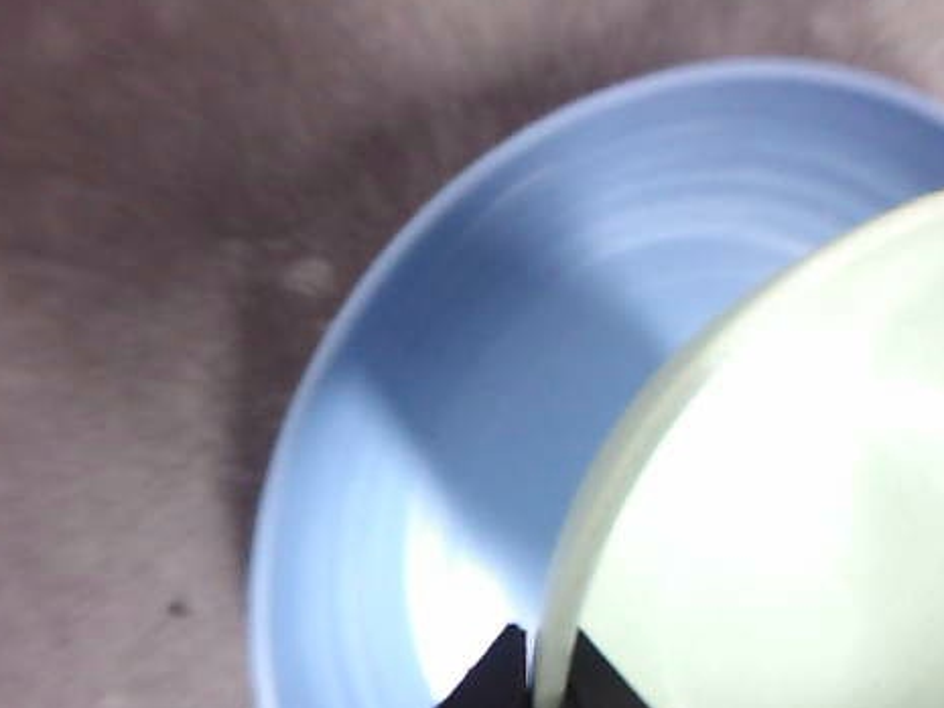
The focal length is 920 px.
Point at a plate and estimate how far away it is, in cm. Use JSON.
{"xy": [425, 471], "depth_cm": 18.2}
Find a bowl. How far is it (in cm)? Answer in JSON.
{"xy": [892, 552], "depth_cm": 17.1}
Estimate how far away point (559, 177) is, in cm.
17.3
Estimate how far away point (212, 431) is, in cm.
17.8
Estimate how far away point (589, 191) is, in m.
0.179
